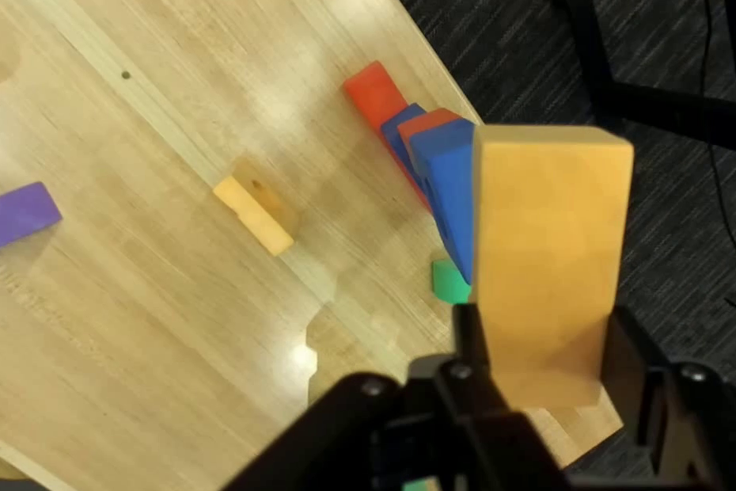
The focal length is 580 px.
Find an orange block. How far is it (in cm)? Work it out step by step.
Location: (372, 90)
Edges: (359, 110), (395, 85)
Apparent size = sqrt((395 - 359)**2 + (110 - 85)**2) = 44 px
Actual size ~ 3.8 cm
Depth = focal length * actual size / apparent size = 580 * 3.8 / 44 = 50.1 cm
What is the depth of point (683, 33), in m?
1.551
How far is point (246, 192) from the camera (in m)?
0.473
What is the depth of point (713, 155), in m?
1.585
